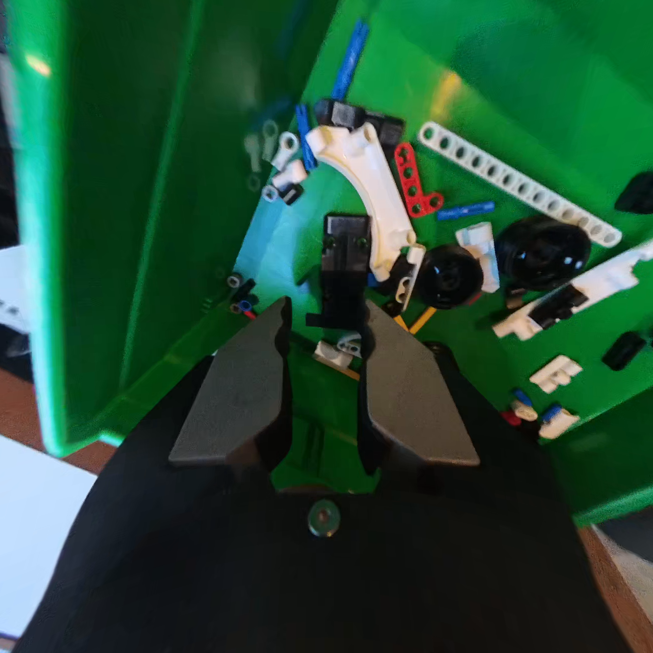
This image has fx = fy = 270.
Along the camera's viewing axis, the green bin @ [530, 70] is 4.1 inches out.
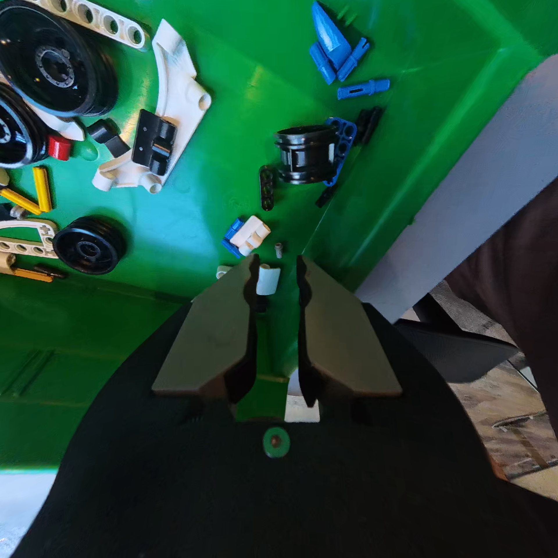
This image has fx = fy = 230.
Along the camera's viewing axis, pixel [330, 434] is 2.0 inches out.
